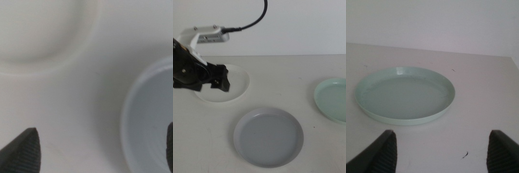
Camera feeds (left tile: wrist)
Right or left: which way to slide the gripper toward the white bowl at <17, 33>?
Left.
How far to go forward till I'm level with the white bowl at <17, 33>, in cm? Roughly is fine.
15cm.
